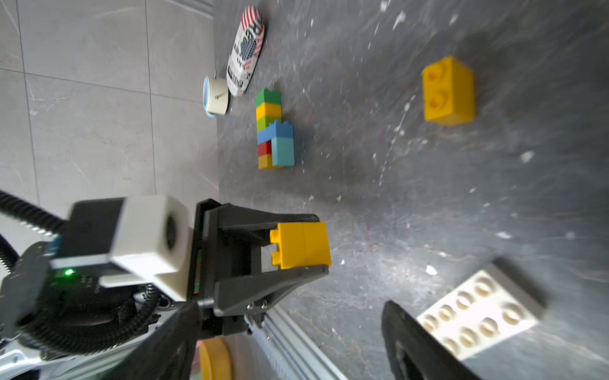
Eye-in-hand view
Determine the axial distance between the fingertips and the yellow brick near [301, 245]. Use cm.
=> Roughly 6.5 cm.
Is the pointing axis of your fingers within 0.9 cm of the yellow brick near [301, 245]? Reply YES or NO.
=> NO.
